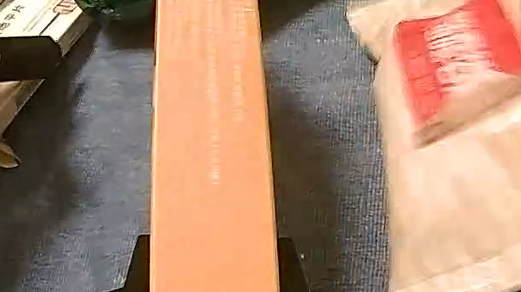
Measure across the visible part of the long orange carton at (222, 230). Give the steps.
Physical size ≈ 2.4 cm
Endpoints: (150, 233), (274, 229)
Apparent size = √((274 - 150)² + (233 - 229)²) = 124 px
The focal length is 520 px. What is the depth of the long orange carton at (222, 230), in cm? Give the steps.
Distance from the camera = focal length · physical size / apparent size = 520 · 2.4 / 124 = 10.1 cm
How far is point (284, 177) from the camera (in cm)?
17.7
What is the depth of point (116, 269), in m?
0.18
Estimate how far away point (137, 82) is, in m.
0.23
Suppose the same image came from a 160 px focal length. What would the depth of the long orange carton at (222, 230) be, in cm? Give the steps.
Distance from the camera = focal length · physical size / apparent size = 160 · 2.4 / 124 = 3.1 cm
